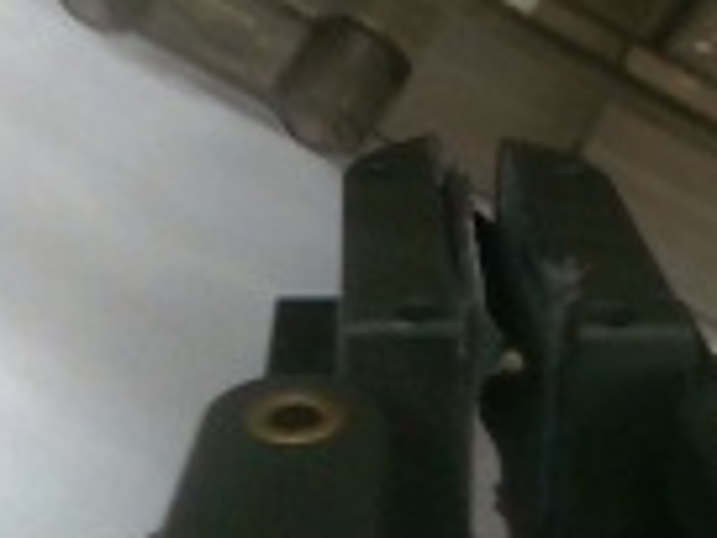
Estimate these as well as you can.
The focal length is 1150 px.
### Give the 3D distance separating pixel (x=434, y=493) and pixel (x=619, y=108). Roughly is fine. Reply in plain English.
Best guess: 2 in.

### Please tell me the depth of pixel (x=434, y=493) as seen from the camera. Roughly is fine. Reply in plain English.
It's about 3 in away.

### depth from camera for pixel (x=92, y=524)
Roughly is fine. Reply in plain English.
Depth: 4 in.

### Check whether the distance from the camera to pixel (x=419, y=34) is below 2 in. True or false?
False.

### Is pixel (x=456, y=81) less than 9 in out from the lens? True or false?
True.

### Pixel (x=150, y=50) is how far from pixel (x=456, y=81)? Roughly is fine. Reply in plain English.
The distance is about 2 in.

